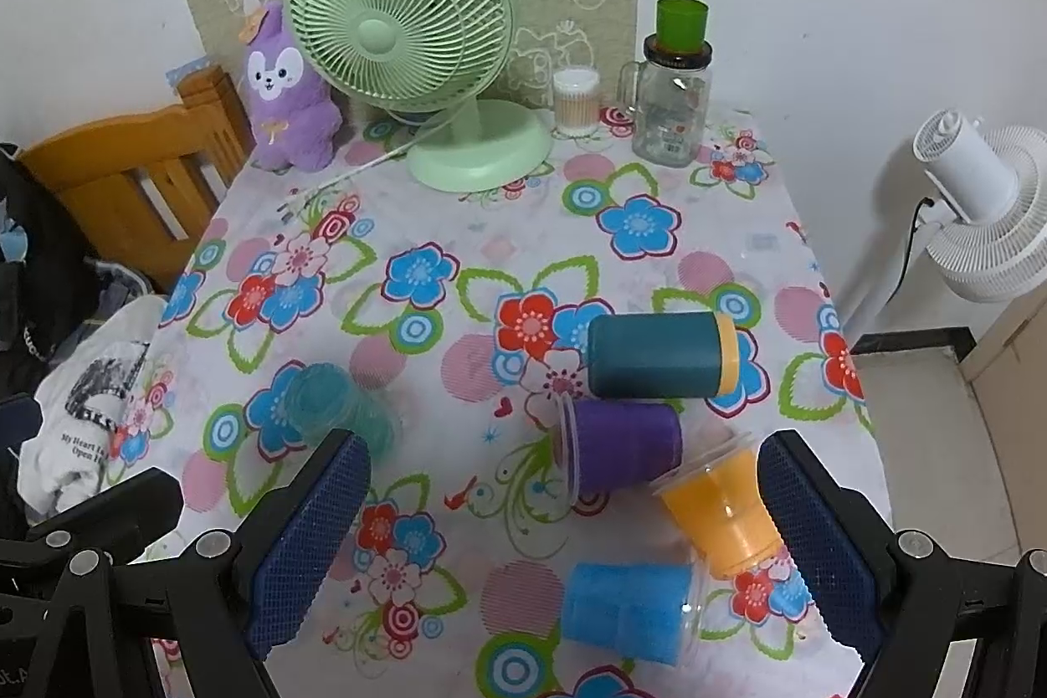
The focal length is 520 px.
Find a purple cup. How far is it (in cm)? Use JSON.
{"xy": [606, 444], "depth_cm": 30.6}
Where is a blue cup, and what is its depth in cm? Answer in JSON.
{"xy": [638, 611], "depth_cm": 24.1}
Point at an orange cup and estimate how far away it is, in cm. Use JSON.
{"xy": [713, 501], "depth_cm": 29.1}
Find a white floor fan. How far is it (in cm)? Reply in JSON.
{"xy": [1001, 229], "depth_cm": 51.5}
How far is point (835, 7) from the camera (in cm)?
53.2
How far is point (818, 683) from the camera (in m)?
0.244
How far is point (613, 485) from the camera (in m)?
0.313
